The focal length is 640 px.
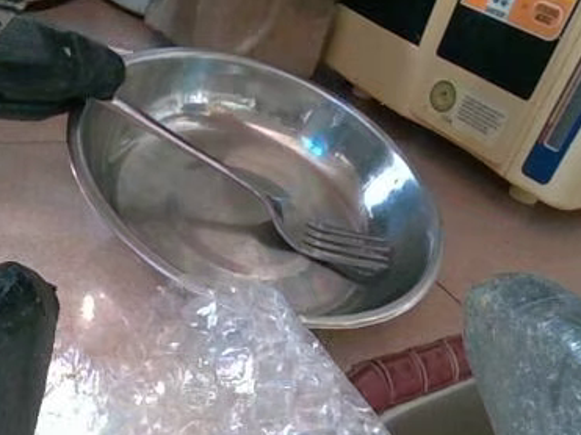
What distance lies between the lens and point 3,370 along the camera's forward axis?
0.236 feet

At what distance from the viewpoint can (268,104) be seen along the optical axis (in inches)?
12.98

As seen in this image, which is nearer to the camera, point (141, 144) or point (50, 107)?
point (50, 107)

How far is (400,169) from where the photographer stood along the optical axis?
1.036ft

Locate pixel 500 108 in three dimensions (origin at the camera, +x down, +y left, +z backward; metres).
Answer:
(-0.064, -0.123, -0.389)

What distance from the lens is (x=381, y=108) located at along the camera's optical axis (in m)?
0.491

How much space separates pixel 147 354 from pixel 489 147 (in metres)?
0.294

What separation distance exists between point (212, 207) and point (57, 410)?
152 mm

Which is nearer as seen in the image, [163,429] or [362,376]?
[163,429]

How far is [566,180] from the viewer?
1.218 ft

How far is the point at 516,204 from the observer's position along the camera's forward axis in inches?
16.60

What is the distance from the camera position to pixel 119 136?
281 mm

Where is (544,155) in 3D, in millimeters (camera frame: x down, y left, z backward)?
(-34, -144, -374)

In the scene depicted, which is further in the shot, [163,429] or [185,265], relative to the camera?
[185,265]

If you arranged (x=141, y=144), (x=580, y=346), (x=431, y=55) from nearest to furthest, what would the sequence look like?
(x=580, y=346) → (x=141, y=144) → (x=431, y=55)

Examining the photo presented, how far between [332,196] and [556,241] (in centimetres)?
15.9

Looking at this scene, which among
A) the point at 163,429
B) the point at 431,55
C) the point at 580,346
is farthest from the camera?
the point at 431,55

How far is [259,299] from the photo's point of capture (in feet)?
0.579

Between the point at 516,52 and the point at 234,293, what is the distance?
0.898 feet

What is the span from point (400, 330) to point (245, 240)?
0.079 meters

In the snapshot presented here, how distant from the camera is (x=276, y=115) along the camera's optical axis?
332 millimetres

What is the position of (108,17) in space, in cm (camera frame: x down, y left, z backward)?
(-16.7, 15.4, -52.5)

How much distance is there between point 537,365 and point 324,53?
447 millimetres
